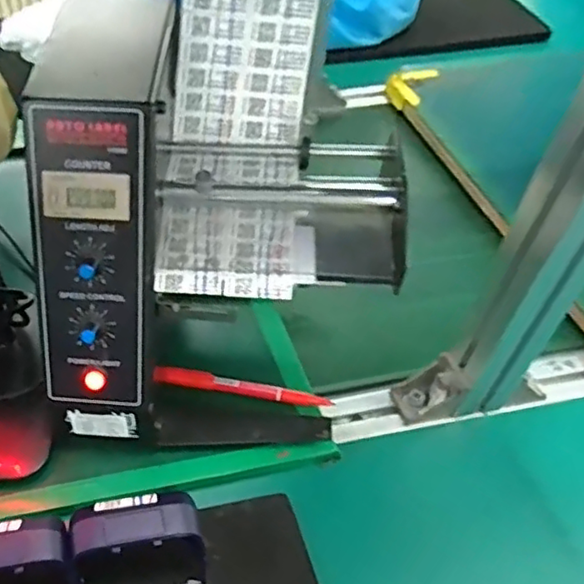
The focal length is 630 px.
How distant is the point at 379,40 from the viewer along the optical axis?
3.048 ft

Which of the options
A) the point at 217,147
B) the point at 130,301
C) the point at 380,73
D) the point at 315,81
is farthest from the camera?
the point at 380,73

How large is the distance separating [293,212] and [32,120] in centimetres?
16.0

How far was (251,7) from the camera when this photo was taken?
422 mm

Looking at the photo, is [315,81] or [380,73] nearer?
[315,81]

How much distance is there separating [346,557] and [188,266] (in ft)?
0.736

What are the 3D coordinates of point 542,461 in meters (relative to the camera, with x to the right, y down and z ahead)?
(0.183, 0.131, 0.499)

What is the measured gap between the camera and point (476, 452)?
0.499 m

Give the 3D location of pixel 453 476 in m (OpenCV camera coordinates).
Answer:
(0.118, 0.140, 0.484)

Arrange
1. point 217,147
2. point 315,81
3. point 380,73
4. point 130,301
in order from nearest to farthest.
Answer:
point 130,301
point 217,147
point 315,81
point 380,73

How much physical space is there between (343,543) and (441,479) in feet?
0.314

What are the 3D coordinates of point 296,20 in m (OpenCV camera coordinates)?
(-0.003, -0.160, 0.432)

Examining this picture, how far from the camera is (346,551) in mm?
426

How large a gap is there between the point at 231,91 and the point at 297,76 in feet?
0.142

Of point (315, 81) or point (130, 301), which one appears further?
point (315, 81)

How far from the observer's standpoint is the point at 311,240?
0.409 metres

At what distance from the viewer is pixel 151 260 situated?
14.87 inches

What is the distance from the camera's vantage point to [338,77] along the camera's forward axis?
0.886 meters

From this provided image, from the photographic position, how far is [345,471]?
0.469 m

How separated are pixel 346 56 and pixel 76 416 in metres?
0.662

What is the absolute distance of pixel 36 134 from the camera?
1.132 ft

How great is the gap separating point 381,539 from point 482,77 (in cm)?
65.3
